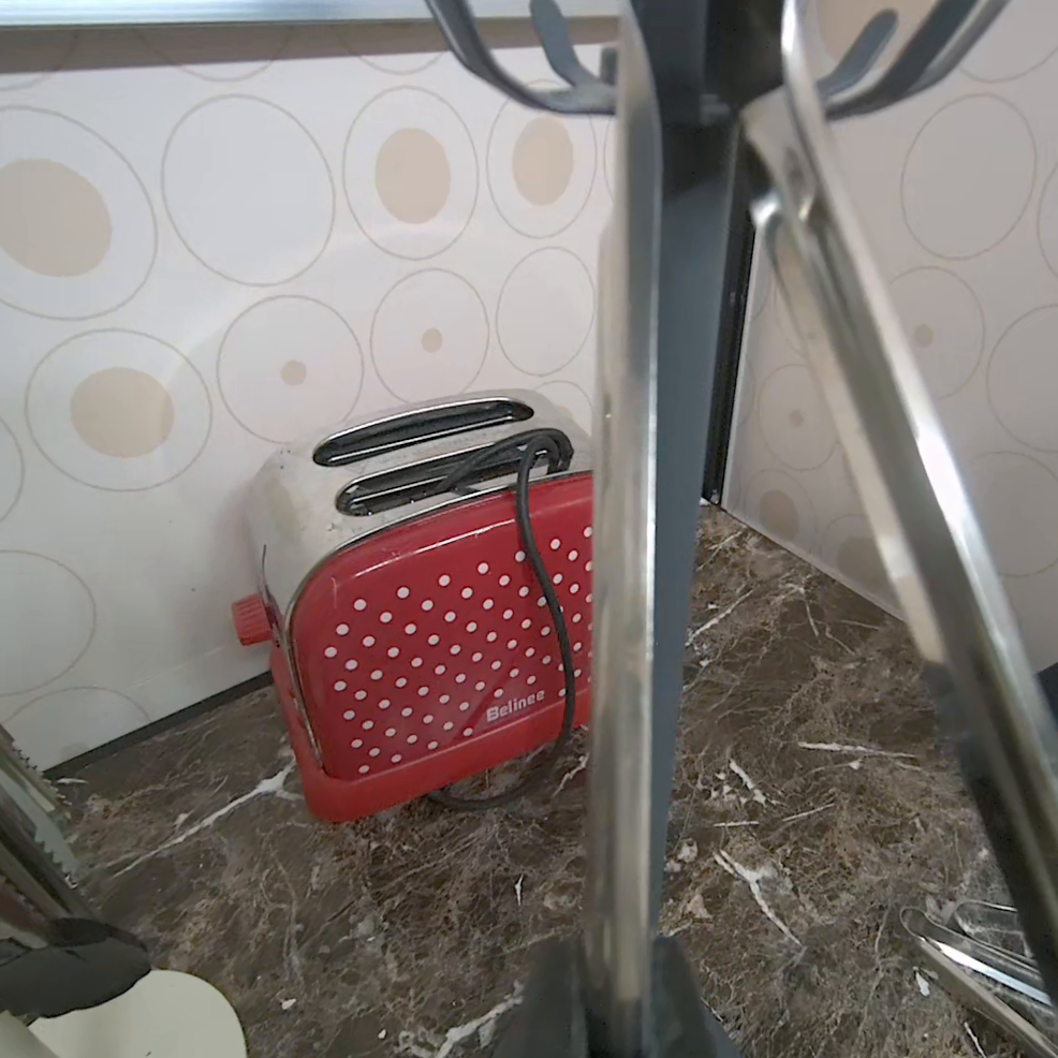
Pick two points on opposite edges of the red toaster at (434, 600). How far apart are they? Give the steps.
Physical span ≈ 23.5 cm
Edges: (373, 420), (491, 766)
Span in pixels = sqrt((491 - 373)^2 + (766 - 420)^2) = 366 px
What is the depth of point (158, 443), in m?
0.50
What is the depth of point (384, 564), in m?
0.40
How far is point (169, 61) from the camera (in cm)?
40.8
